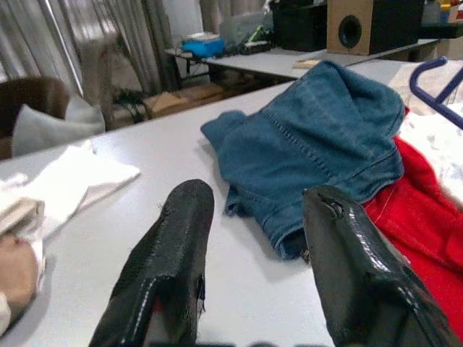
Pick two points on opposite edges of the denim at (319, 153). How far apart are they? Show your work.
Physical span ≈ 27.3 cm
Edges: (226, 202), (404, 110)
Apparent span = √((404 − 226)² + (202 − 110)²) = 200 px
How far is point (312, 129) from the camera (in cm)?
34.6
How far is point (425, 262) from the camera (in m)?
0.255
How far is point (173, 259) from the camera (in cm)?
6.2
